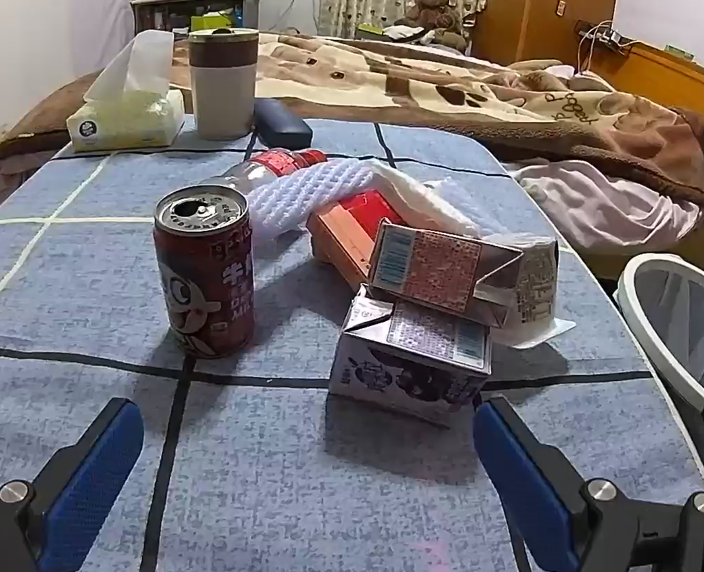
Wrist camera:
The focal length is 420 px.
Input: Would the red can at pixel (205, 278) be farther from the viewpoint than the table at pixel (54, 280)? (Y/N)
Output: N
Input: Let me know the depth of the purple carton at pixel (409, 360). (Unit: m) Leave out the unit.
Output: 0.189
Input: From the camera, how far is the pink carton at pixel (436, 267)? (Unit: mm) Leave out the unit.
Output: 195
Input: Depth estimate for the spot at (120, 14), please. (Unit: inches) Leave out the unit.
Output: 69.3
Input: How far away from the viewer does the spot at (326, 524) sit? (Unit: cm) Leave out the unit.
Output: 16.3
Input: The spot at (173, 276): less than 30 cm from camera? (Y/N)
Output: Y
